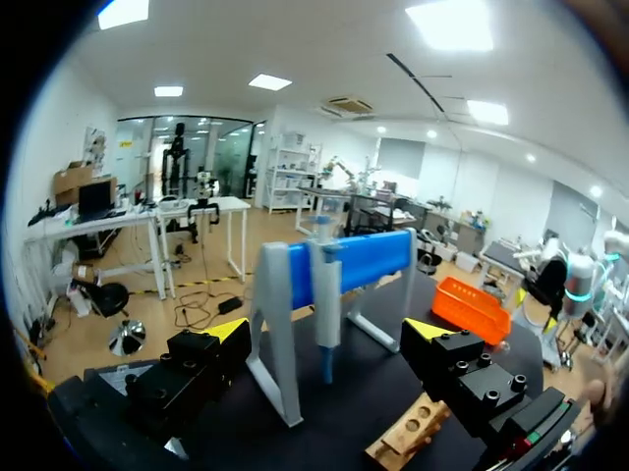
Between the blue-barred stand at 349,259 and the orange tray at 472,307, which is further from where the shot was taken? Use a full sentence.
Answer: Of the orange tray at 472,307 and the blue-barred stand at 349,259, the more remote from the camera is the orange tray.
